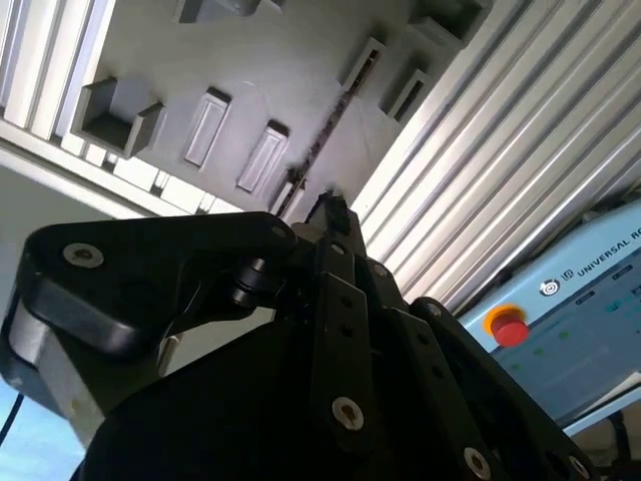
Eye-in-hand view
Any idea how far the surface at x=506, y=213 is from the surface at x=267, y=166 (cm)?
Approx. 20.7 centimetres

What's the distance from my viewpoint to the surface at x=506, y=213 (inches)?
Approx. 13.4 inches

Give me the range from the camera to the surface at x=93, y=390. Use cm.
Approx. 6.1 centimetres

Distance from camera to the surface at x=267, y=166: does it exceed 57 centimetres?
No

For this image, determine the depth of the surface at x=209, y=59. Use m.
Approx. 0.266 metres

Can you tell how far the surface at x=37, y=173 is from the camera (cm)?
Approx. 31.0 centimetres

